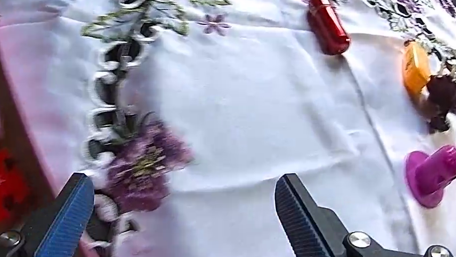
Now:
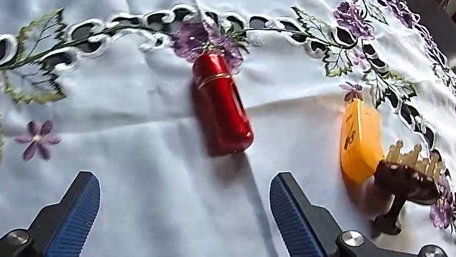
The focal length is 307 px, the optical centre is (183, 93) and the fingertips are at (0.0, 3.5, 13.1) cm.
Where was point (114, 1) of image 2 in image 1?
out of view
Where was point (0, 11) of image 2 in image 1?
out of view
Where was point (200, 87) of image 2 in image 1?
[314, 14]
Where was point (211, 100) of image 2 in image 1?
[323, 19]
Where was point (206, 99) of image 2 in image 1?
[319, 20]
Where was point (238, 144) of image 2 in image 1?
[341, 46]
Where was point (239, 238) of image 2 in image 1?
[346, 102]
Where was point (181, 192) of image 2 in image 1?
[309, 68]
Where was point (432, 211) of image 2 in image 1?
out of view
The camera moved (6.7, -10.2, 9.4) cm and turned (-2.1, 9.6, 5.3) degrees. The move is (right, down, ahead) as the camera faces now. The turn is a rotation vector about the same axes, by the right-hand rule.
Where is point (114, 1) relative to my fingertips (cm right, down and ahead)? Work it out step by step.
In image 1: out of view, so can't triangulate
Estimated depth: about 25.9 cm
Right of the camera: about -6.2 cm
Down from the camera: about -8.2 cm
Offset = (right, down, depth) - fingertips = (-6.2, -8.2, 25.9) - (0.0, 3.5, 13.1) = (-6.2, -11.7, 12.8) cm
If I closed now, would that point be between the fingertips? no
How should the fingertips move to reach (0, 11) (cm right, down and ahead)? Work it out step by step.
In image 1: out of view, so can't triangulate
Estimated depth: about 22.7 cm
Right of the camera: about -16.0 cm
Down from the camera: about -7.2 cm
Offset = (right, down, depth) - fingertips = (-16.0, -7.2, 22.7) - (0.0, 3.5, 13.1) = (-16.0, -10.7, 9.6) cm
If I closed now, would that point be between the fingertips? no
